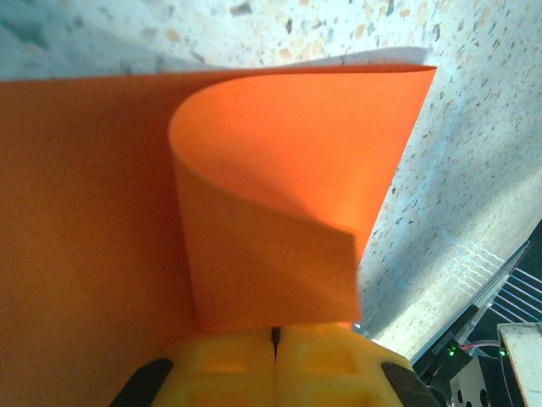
1. Looking at this photo, would you say the surface at 490,201 is nearer to the camera than the surface at 525,175?
Yes.
2. am i right that the surface at 477,118 is further from camera than the surface at 209,275
Yes.
3. what depth is the surface at 274,364 at
6.2cm.
